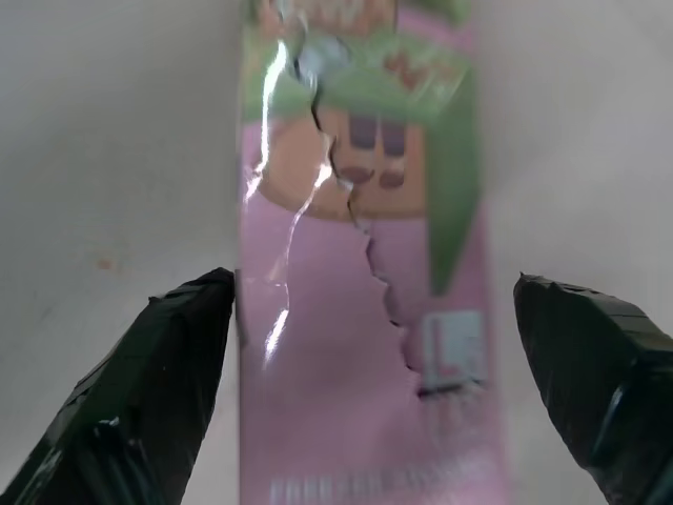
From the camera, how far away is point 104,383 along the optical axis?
0.197ft

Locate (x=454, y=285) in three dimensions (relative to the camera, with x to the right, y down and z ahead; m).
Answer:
(0.027, 0.007, 0.092)

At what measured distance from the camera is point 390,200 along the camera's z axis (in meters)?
0.09

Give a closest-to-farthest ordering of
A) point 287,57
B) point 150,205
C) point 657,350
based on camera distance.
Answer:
1. point 657,350
2. point 287,57
3. point 150,205

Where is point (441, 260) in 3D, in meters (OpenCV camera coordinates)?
(0.024, 0.002, 0.093)

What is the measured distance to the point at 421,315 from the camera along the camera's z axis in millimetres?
88

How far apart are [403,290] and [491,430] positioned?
3.9 centimetres

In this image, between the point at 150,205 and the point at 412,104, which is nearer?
the point at 412,104

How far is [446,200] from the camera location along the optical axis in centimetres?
9.2

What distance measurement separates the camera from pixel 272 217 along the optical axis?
0.266 ft

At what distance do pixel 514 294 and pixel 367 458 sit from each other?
5.1 centimetres

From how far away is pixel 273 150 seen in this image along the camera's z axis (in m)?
0.08

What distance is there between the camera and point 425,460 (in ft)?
0.28

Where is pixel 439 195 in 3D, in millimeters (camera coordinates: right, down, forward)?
(23, -13, 91)

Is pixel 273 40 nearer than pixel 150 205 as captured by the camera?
Yes

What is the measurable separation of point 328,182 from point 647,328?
0.194ft

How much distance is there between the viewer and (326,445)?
0.08 meters

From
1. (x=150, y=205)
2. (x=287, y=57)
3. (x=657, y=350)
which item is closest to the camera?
(x=657, y=350)

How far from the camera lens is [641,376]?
6.0 centimetres

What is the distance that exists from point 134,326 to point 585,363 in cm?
7.8

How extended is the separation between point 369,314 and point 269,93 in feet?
0.16

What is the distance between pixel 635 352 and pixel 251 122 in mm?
76

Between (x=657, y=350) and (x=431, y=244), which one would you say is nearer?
(x=657, y=350)
